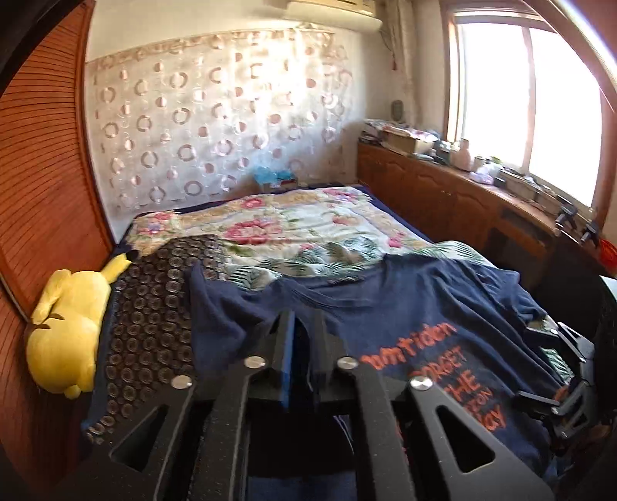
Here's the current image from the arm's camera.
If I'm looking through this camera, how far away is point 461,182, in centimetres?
119 centimetres
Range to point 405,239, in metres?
1.00 metres
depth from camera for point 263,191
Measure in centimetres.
179 centimetres
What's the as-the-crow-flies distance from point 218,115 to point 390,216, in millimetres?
1469 millimetres
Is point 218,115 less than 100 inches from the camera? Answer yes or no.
Yes
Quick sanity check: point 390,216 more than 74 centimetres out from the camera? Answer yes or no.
Yes
